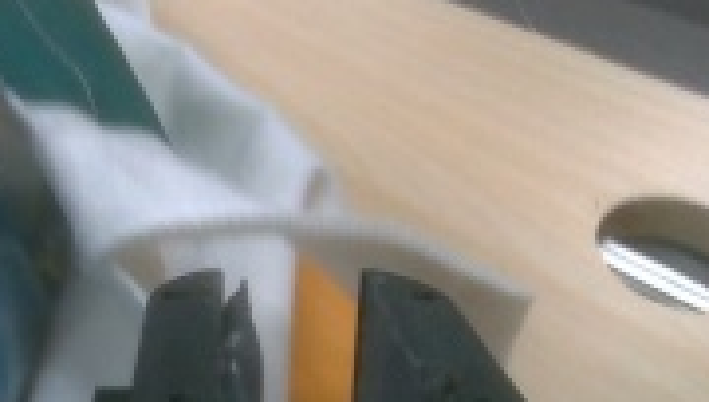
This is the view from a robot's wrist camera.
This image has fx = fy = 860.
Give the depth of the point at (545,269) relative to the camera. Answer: 0.264 m
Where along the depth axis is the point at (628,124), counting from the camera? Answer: 0.318 m
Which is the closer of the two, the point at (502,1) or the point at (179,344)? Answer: The point at (179,344)
